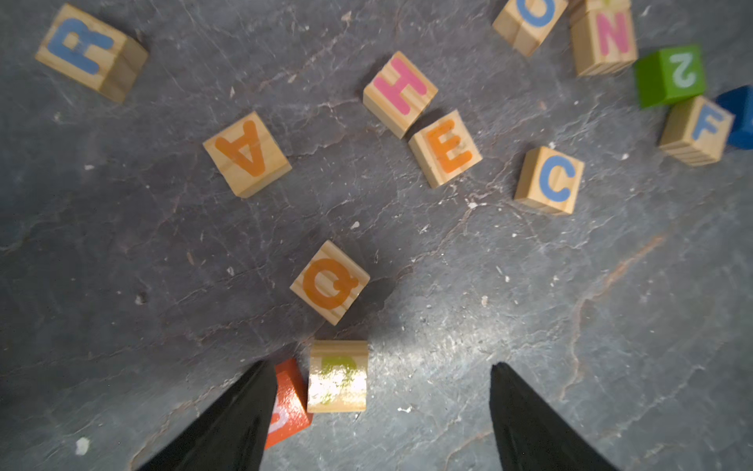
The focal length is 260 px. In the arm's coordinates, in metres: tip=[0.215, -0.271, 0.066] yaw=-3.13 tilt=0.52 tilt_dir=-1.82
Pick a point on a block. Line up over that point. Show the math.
Block: pixel (84, 48)
Going straight down, the gripper lands at: (365, 327)
Offset right in the image ≈ -0.132 m
Offset up in the image ≈ 0.132 m
Image right, in the arm's axes = (cos(yaw), sin(yaw)) = (cos(-3.13), sin(-3.13)) = (-1.000, -0.012)
Image up, in the arm's axes = (-sin(yaw), cos(yaw)) = (0.012, -1.000)
Move = offset right × image right + offset up × image up = -0.132 × (-1.000, -0.012) + 0.132 × (0.012, -1.000) = (0.134, -0.130) m
Target = tip + move = (0.215, -0.271) + (0.134, -0.130) = (0.349, -0.401) m
Distance to move = √(0.134² + (-0.130)²) = 0.187 m
Lined up already (within 0.02 m)? 0.187 ≥ 0.02, so no
